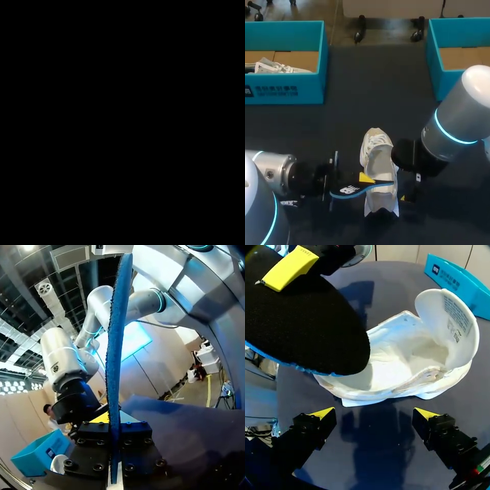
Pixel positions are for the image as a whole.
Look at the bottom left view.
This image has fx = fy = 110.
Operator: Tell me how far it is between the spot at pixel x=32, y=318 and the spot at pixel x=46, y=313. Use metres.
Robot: 0.77 meters
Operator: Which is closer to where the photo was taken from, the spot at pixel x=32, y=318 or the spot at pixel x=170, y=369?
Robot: the spot at pixel x=170, y=369
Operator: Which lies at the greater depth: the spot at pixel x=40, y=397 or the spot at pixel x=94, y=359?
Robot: the spot at pixel x=40, y=397
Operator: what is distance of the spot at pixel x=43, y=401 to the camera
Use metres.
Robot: 2.19 meters
